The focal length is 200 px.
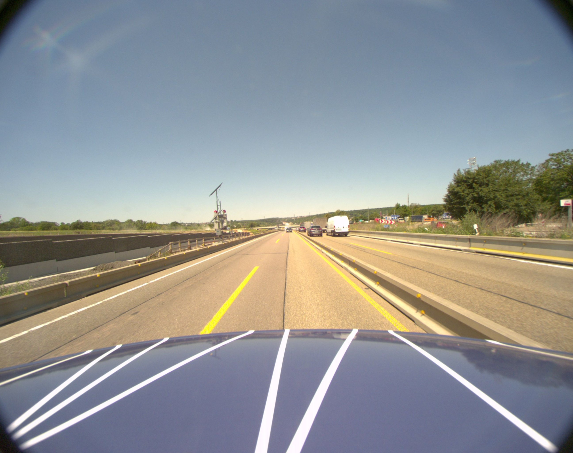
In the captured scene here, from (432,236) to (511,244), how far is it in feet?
14.8

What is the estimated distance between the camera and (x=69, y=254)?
32.9 metres

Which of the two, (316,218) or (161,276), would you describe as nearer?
(161,276)

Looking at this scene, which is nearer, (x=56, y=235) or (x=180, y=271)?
(x=180, y=271)

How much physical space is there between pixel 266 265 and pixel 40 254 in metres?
40.3

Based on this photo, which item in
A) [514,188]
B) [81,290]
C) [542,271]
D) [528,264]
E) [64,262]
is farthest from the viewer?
[64,262]

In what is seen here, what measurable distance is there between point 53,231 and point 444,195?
11417 centimetres

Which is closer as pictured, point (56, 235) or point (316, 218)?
point (316, 218)

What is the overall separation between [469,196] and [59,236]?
11680cm

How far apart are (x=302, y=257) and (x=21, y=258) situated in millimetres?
39994

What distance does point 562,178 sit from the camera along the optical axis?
126ft

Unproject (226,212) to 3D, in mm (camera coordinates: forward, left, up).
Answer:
(21047, 6366, 1717)

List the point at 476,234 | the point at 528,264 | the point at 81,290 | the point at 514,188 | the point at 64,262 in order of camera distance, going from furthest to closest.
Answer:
the point at 64,262, the point at 514,188, the point at 476,234, the point at 528,264, the point at 81,290

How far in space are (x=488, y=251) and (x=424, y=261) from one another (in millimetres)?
3172

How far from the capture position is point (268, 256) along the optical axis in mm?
11457

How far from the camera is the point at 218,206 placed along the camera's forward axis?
20447mm

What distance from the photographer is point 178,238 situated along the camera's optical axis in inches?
2513

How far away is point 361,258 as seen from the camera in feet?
32.4

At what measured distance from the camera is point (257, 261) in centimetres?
989

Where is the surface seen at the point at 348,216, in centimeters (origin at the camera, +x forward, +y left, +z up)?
(2543, -773, 151)

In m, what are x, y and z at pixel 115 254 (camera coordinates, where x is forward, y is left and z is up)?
(40.99, 34.96, -5.24)

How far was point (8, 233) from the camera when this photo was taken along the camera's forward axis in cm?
6559

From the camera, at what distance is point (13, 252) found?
86.3 ft
